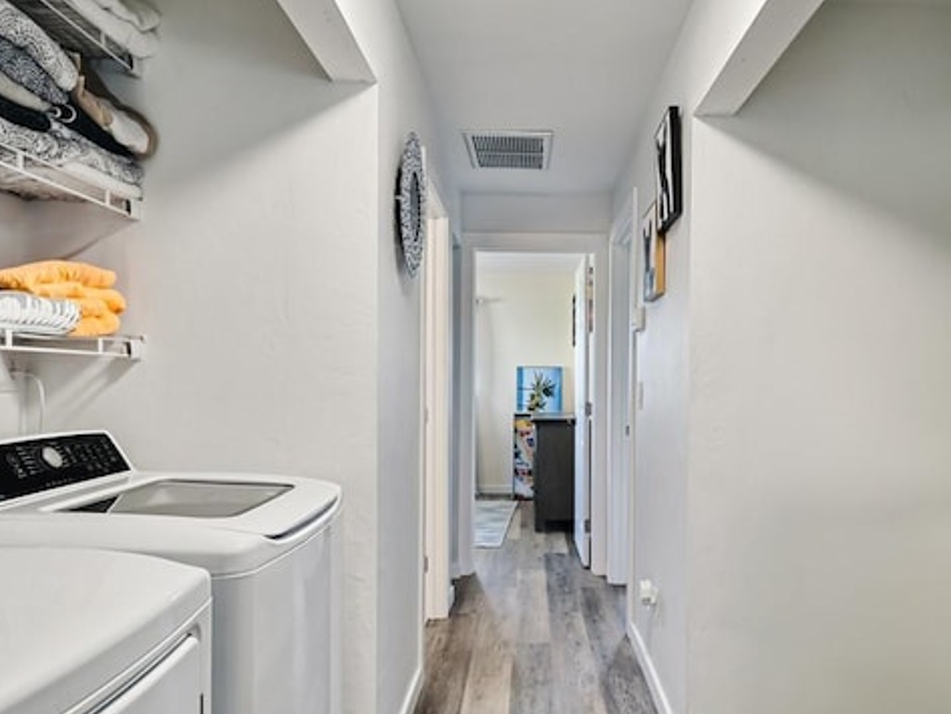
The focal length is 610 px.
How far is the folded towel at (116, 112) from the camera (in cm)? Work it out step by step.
Endpoints: (72, 59), (159, 139)
Real size: about 28.4 cm
Size in the image = sqrt((159 - 72)^2 + (139 - 59)^2) = 118 px
Distance from the camera = focal length * real size / size in the image = 610 * 28.4 / 118 = 146.8 cm
